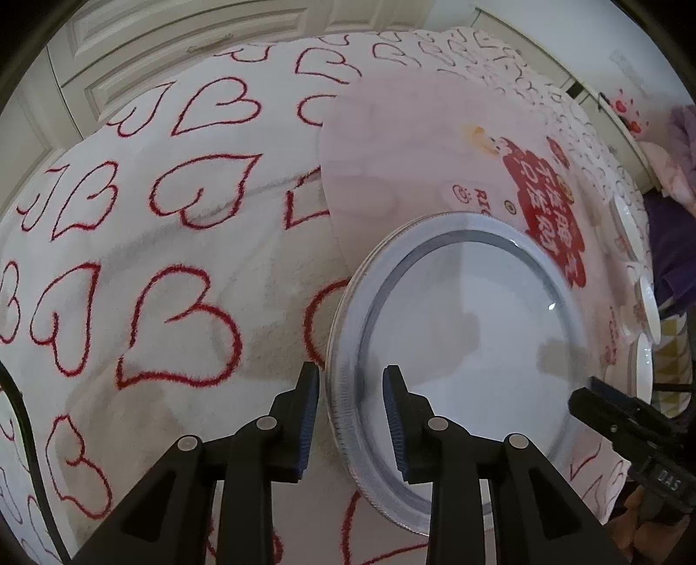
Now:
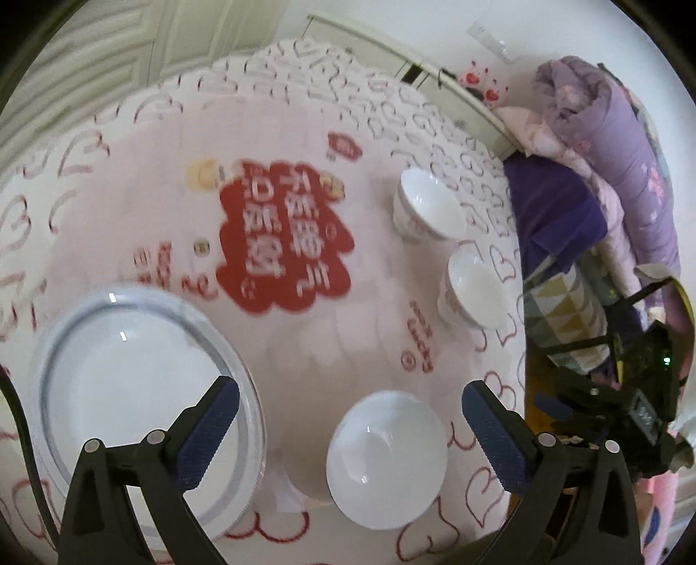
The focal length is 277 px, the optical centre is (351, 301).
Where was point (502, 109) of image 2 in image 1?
[645, 144]
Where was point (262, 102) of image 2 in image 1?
[483, 86]
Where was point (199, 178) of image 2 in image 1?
[478, 140]
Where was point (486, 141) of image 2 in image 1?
[631, 173]
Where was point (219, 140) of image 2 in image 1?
[474, 111]
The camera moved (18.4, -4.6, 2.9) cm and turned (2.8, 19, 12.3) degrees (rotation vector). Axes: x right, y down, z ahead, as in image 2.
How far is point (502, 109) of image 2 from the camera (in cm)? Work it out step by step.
In image 1: (645, 144)
Lens distortion: too large to triangulate
Depth by eye ≈ 69.9 cm
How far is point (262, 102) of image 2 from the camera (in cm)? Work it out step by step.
In image 1: (483, 86)
Lens distortion: too large to triangulate
Depth by eye ≈ 36.7 cm
